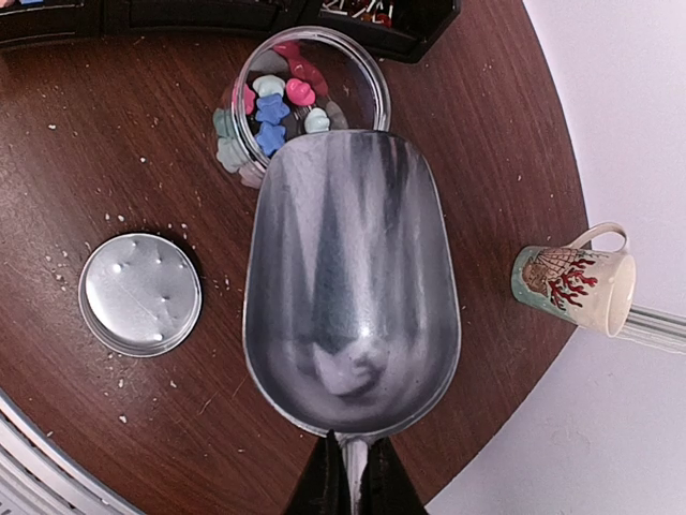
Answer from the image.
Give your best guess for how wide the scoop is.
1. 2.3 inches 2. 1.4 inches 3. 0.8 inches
1. 2.3 inches
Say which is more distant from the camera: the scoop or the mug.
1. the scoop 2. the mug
2. the mug
